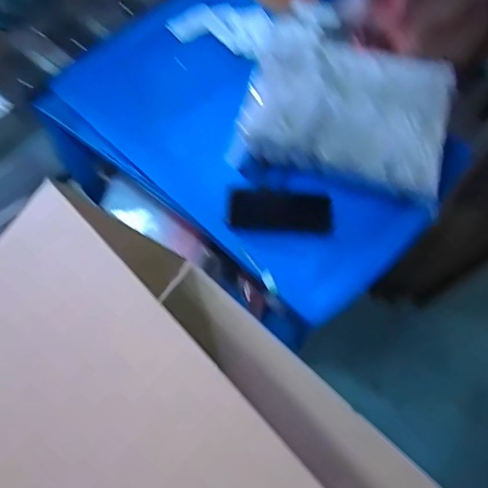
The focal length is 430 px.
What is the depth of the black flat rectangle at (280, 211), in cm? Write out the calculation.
Opposite edges: (227, 208), (332, 213)
Physical size ≈ 16.6 cm
Size in the image = √((332 - 227)² + (213 - 208)²) = 105 px
Distance = focal length · physical size / size in the image = 430 · 16.6 / 105 = 68.0 cm
